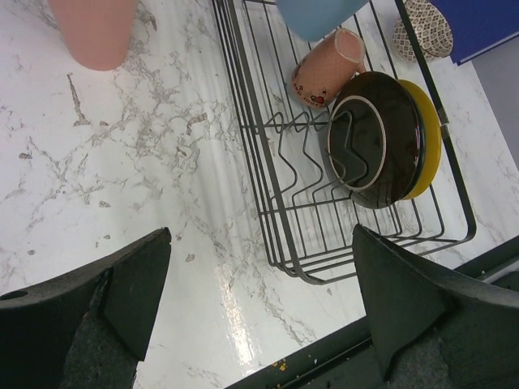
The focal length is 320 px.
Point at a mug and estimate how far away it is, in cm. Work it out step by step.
Location: (334, 61)
Edges: (298, 96), (361, 40)
Apparent size = √((361 - 298)² + (96 - 40)²) = 84 px
Real size ≈ 9.9 cm
Distance = focal length · real size / apparent size = 320 · 9.9 / 84 = 37.7 cm
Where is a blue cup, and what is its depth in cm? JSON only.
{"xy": [312, 19], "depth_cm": 32.1}
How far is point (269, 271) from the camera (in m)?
0.377
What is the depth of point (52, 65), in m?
0.336
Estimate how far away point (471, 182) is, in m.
0.572
